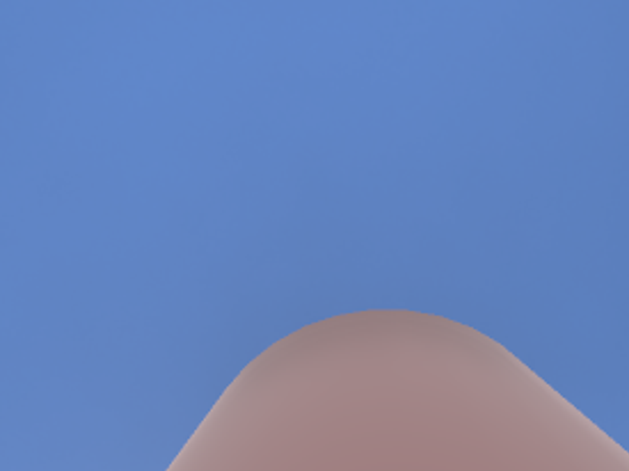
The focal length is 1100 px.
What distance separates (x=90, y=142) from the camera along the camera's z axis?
5.78 inches

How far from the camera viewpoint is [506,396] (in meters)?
0.10

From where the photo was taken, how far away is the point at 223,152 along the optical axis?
14.7 cm

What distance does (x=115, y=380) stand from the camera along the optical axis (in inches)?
6.04

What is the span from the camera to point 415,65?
0.473 feet

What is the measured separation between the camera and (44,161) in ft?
0.48

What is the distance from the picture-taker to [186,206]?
0.15 metres
